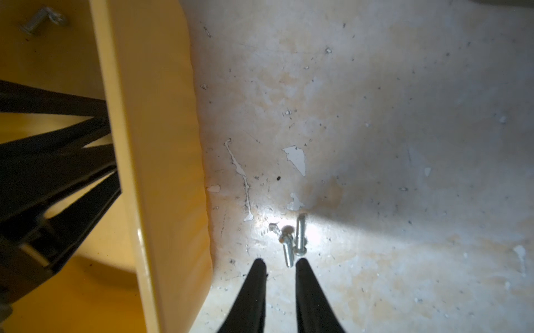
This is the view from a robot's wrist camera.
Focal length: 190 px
<question>how much distance between gripper fingers and the tiny silvery metal screw at [286, 239]
[cm] Digits only.</question>
<answer>3.9</answer>
